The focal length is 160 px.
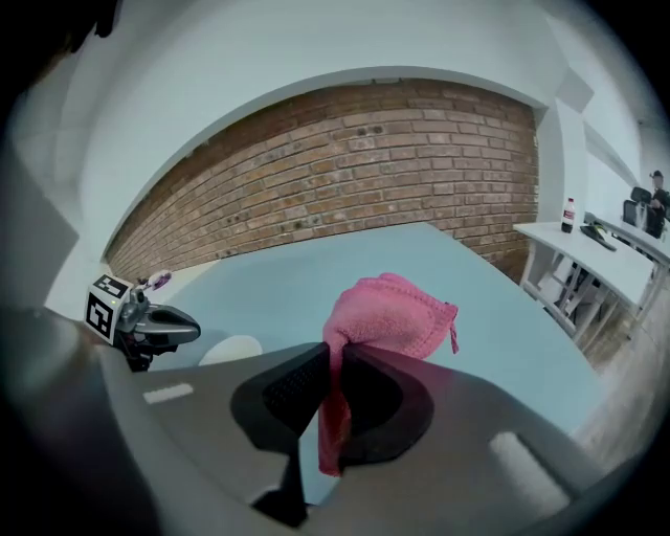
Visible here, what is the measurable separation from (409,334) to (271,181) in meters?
0.82

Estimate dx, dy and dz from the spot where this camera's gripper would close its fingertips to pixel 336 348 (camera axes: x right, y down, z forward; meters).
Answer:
(0.006, 0.001, -0.008)

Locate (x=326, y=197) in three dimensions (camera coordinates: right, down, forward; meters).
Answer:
(-0.053, -0.321, 0.692)

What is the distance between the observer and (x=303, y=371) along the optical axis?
0.07m

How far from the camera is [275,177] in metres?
0.66

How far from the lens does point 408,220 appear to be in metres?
0.70

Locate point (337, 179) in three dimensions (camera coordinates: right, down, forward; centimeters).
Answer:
(0.0, -39.1, 65.3)

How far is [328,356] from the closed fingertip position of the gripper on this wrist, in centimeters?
1.2

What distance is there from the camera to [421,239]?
1.669ft

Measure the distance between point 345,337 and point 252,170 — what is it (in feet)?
2.85

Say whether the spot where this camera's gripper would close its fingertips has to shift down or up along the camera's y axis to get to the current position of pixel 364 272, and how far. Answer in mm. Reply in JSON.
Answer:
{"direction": "up", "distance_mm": 38}

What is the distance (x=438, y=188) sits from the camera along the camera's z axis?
2.034 ft

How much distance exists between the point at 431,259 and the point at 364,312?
36.6 cm

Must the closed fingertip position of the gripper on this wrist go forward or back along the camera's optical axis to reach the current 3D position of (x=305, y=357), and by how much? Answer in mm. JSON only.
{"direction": "back", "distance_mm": 28}

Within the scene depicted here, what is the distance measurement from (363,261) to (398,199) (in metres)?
0.41

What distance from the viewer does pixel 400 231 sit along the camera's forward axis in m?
0.62

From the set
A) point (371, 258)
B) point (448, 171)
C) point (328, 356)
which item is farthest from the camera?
point (448, 171)

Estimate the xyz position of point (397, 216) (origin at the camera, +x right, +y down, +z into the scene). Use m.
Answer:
(0.281, -0.239, 0.699)

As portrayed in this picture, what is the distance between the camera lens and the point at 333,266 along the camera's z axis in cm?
46.5

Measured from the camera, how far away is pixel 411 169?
598 mm

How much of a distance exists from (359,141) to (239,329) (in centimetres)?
78.5

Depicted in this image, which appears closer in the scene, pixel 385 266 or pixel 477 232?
pixel 385 266

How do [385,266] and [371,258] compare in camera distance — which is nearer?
[385,266]

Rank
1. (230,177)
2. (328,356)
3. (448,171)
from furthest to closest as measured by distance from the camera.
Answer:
(230,177) → (448,171) → (328,356)

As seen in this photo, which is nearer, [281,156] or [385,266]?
[385,266]

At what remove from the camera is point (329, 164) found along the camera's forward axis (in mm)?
626

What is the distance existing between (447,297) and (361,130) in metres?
0.71
